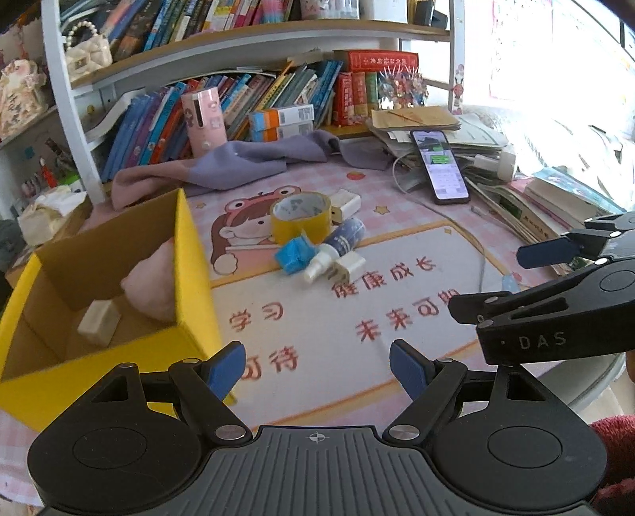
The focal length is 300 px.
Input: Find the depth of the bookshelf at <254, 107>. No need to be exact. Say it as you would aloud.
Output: sixty centimetres
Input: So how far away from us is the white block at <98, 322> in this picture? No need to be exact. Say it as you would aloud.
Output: twenty-seven centimetres
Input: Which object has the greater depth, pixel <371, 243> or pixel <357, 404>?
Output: pixel <371, 243>
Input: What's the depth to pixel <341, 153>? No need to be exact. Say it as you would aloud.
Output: fifty-eight centimetres
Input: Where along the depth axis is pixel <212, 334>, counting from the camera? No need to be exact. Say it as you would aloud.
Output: twenty-five centimetres
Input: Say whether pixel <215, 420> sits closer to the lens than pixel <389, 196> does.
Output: yes
